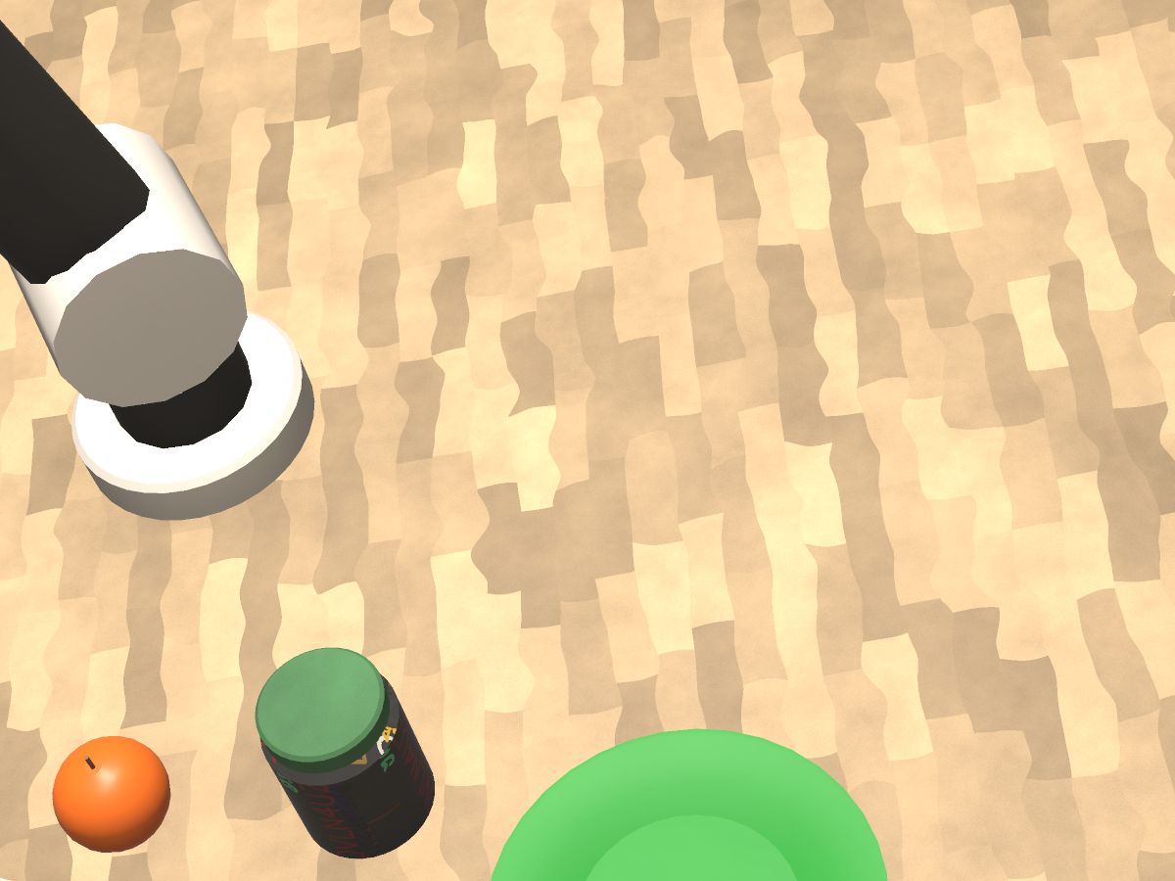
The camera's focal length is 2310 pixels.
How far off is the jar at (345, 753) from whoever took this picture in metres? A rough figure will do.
about 1.1 meters
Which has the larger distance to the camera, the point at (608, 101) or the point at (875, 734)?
the point at (608, 101)
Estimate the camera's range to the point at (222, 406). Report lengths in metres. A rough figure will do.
about 1.4 meters
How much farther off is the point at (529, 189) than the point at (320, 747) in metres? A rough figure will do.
about 0.4 meters
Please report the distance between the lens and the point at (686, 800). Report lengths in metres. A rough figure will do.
about 1.2 meters
